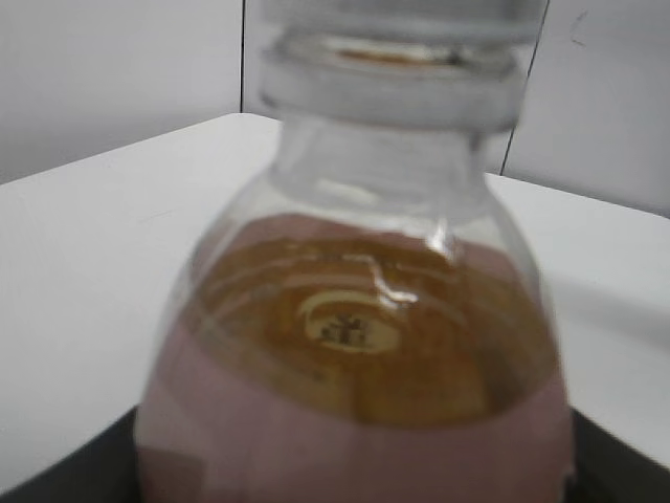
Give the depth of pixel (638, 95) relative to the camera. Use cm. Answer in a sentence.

Pixel (638, 95) appears at a camera distance of 55.2 centimeters.

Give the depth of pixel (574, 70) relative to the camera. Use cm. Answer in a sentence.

Pixel (574, 70) appears at a camera distance of 57.1 centimeters.

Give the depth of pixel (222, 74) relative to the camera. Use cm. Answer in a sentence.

Pixel (222, 74) appears at a camera distance of 72.4 centimeters.

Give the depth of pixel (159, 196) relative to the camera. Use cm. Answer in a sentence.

Pixel (159, 196) appears at a camera distance of 47.6 centimeters.

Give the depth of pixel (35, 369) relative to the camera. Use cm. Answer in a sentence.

Pixel (35, 369) appears at a camera distance of 27.5 centimeters.

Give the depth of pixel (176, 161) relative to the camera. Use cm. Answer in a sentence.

Pixel (176, 161) appears at a camera distance of 55.4 centimeters.

